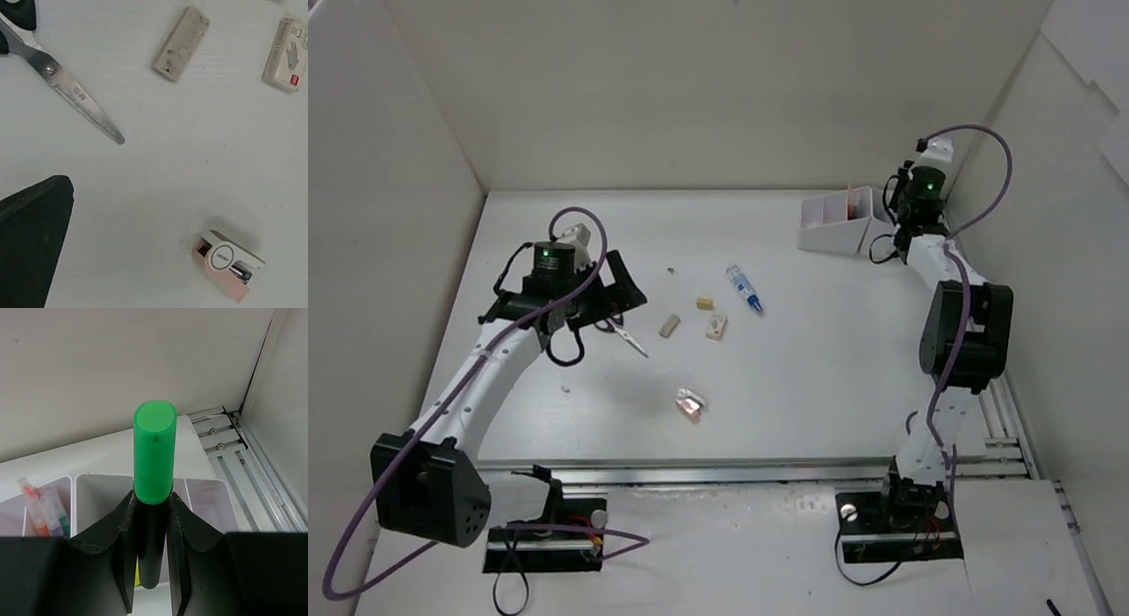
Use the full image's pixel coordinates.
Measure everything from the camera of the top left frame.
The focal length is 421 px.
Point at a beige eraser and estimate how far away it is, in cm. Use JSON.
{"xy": [180, 43], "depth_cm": 30.4}
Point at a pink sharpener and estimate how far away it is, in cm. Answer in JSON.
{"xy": [228, 264], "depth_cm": 33.6}
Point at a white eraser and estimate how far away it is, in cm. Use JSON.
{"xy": [290, 54], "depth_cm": 34.5}
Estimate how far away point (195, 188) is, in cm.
34.1
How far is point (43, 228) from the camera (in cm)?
12.6
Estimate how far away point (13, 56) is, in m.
0.26
